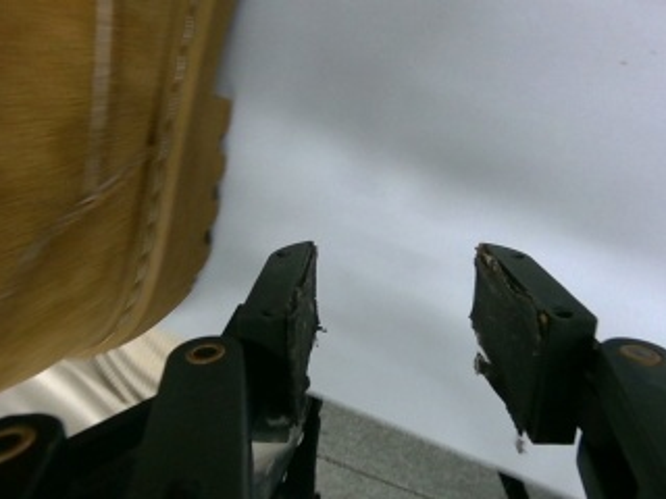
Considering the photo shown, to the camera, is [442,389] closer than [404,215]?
No

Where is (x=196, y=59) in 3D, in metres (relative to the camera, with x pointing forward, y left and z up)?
(0.145, 0.043, 0.060)

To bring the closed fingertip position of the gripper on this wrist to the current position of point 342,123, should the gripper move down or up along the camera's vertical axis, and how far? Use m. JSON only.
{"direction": "up", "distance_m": 0.049}

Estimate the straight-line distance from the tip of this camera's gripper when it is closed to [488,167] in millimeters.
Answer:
63

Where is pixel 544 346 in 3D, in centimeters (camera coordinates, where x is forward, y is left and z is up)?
(6.9, -3.3, -1.5)

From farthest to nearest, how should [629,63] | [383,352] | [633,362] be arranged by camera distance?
[383,352] > [629,63] > [633,362]

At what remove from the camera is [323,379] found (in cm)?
19.3

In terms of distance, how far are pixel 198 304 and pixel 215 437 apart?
0.467ft

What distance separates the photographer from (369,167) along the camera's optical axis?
6.15 inches

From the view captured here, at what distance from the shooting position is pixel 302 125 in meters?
0.155

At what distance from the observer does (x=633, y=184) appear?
0.143 m

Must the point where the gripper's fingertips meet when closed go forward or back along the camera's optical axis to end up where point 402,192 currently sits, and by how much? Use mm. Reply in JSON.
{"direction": "forward", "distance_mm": 46}

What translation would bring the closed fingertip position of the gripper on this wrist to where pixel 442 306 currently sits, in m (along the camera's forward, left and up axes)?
(0.060, -0.027, -0.015)

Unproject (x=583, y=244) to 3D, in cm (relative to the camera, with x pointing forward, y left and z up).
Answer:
(15.4, -8.8, 0.2)

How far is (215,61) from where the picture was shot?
15.1 cm

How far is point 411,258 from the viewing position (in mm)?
166

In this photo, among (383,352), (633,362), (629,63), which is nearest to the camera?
(633,362)

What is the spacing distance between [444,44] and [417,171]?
0.133ft

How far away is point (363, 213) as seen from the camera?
0.534ft

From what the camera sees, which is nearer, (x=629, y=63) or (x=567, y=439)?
(x=567, y=439)

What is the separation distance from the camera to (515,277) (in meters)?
0.082

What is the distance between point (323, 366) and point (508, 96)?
0.125 m

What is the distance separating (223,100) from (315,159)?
1.44 inches

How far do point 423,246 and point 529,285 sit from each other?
86 millimetres

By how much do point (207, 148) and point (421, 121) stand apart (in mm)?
74

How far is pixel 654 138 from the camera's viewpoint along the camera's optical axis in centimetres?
13.7
